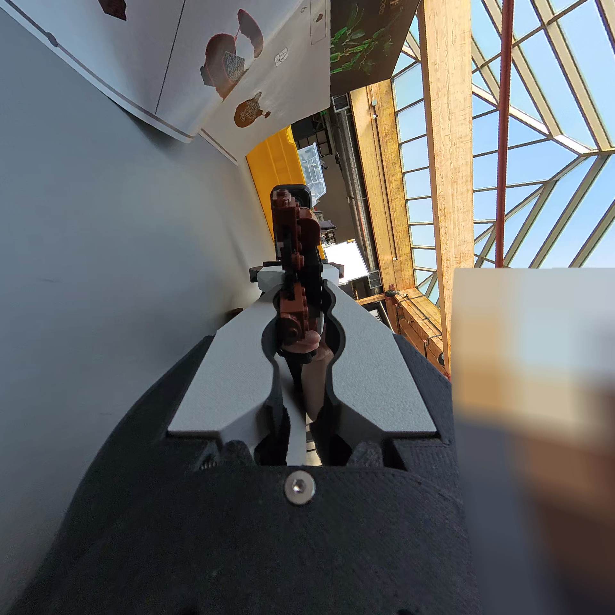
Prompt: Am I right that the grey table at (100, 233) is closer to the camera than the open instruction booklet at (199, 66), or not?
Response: yes

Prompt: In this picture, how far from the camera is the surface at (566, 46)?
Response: 4.019 metres

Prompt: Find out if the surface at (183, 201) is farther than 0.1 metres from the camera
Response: yes

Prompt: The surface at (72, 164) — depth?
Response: 0.118 metres

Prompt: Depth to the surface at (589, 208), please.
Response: 4.768 metres

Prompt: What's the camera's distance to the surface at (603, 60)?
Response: 3.780 metres

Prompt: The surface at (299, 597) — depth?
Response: 0.038 metres

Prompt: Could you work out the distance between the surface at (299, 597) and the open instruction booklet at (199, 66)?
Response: 0.264 metres

